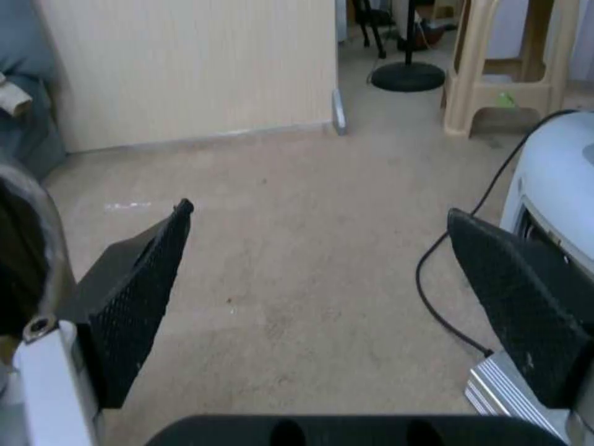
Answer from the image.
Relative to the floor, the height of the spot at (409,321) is 0.0 centimetres.
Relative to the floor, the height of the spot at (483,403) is 2.4 centimetres.
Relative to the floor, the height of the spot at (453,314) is 0.0 centimetres.
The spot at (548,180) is 19.5 centimetres above the floor.
